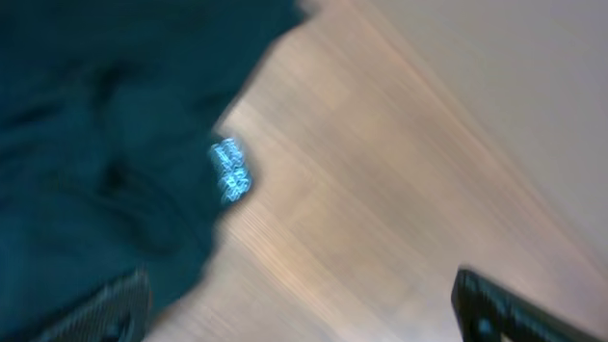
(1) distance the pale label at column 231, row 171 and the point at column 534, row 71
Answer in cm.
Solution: Roughly 38.9 cm in a straight line.
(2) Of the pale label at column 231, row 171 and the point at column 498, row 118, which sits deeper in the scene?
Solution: That's the point at column 498, row 118.
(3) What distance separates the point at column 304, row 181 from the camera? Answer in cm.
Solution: Around 34.3 cm.
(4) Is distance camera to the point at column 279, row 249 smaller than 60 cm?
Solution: yes
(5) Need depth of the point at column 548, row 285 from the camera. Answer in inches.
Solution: 17.7 in, roughly.
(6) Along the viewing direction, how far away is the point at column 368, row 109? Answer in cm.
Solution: The depth is 40.6 cm.
